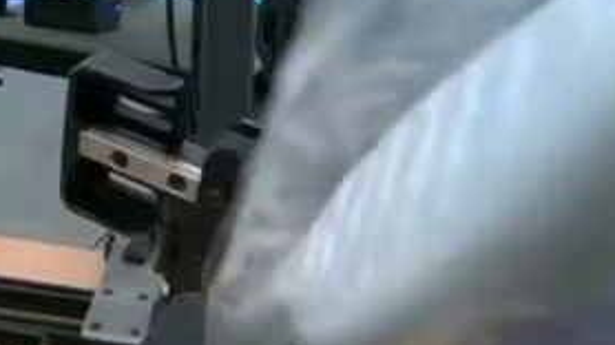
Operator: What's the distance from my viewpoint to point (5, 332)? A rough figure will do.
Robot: It's 45 cm away.
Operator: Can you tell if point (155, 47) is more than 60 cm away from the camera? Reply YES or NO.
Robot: YES
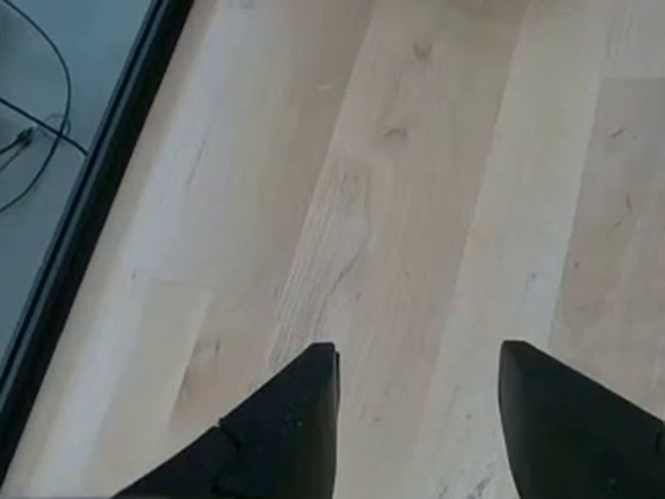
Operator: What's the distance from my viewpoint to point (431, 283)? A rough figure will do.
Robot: It's 30 cm away.
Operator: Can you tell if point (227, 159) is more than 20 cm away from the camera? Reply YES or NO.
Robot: YES
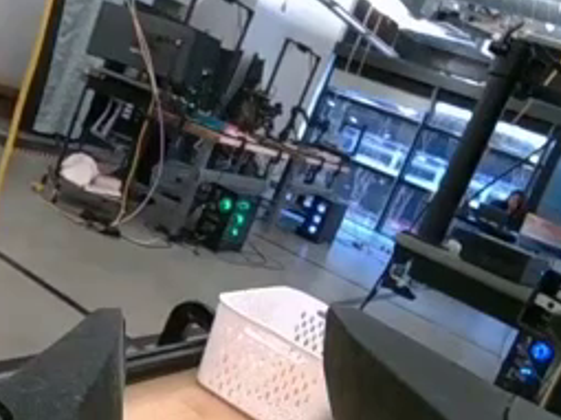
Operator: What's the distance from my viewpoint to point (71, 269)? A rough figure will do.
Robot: It's 357 cm away.
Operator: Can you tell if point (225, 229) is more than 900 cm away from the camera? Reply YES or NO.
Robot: NO
